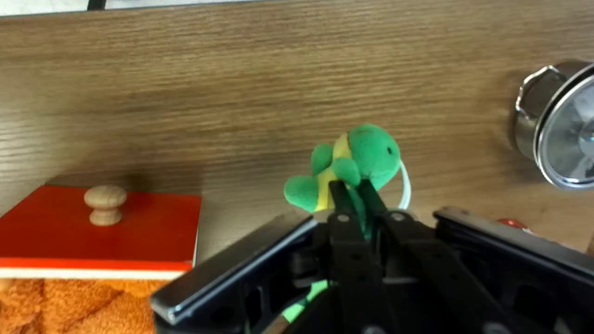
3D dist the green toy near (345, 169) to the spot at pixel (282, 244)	6.7 centimeters
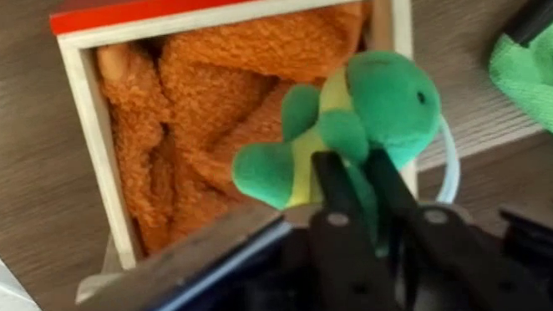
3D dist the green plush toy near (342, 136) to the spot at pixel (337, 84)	1.8 centimeters
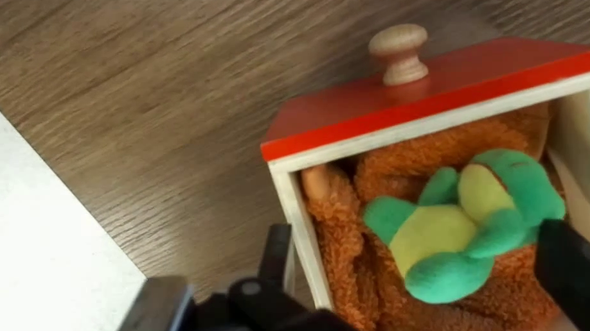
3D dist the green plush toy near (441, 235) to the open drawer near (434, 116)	4.0 centimeters
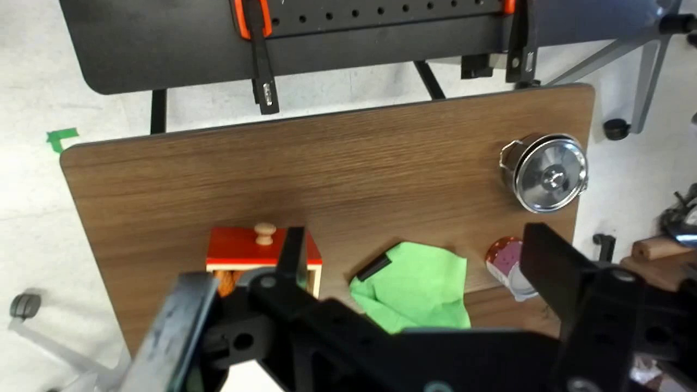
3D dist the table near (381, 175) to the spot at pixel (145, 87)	26.9 centimeters
